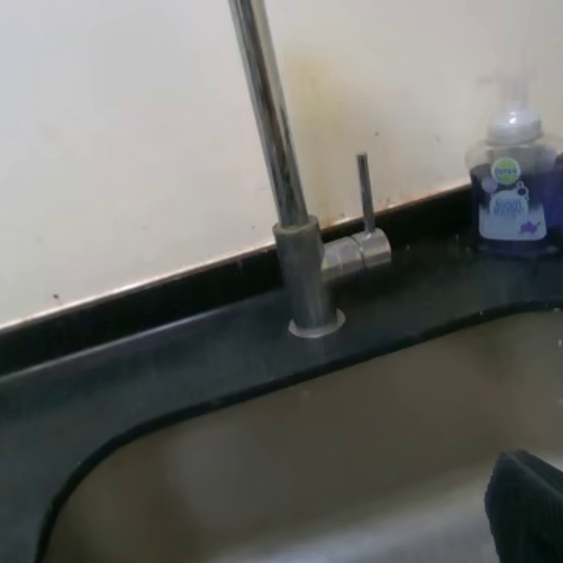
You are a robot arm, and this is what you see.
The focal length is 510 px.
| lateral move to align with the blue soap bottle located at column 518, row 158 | Right by 9.1 inches |
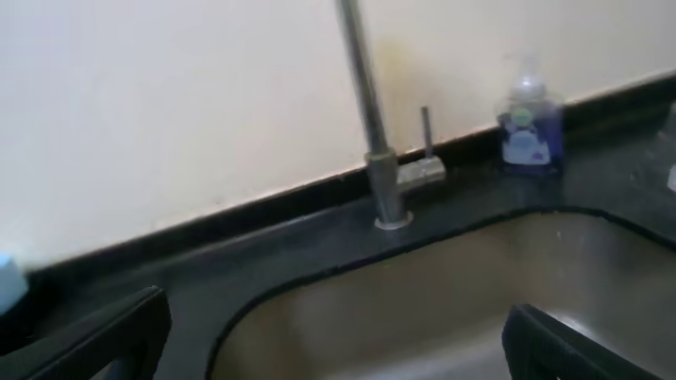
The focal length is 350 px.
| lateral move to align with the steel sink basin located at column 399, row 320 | Right by 2.8 inches |
